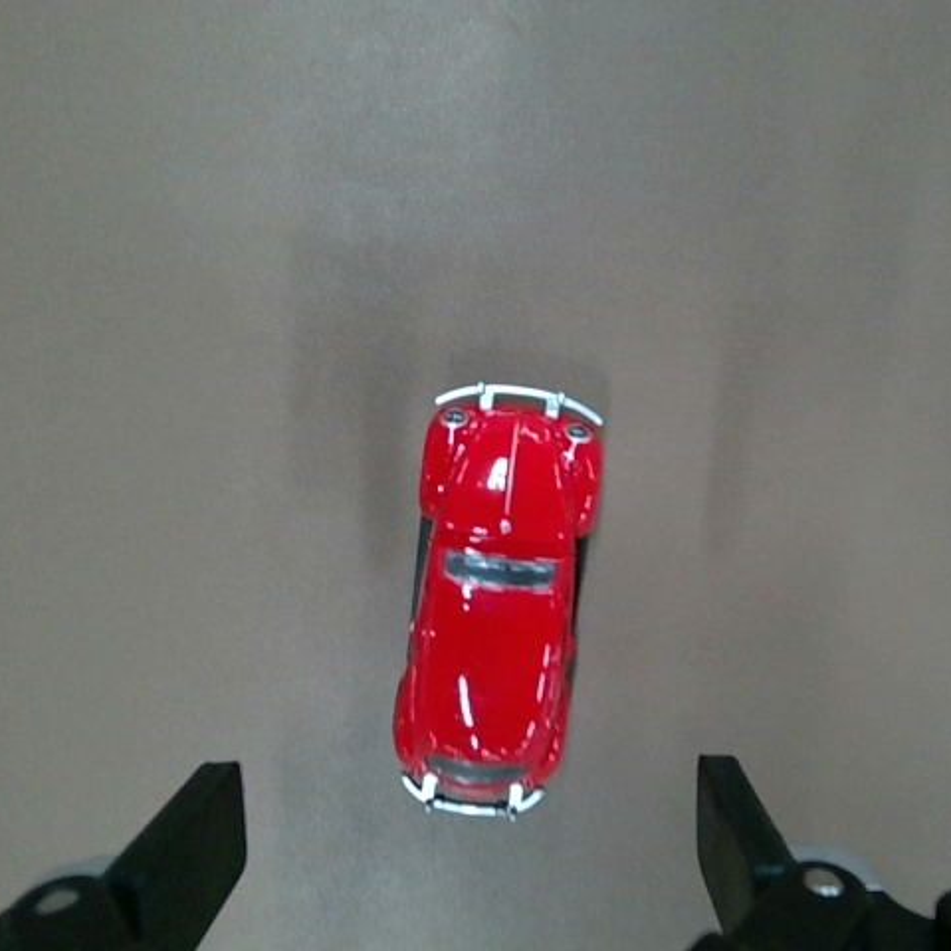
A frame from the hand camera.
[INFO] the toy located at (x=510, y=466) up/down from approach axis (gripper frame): 6.4 centimeters up
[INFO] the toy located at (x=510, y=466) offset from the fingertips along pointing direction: 2.5 centimeters
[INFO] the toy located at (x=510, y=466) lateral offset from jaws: 0.7 centimeters to the right
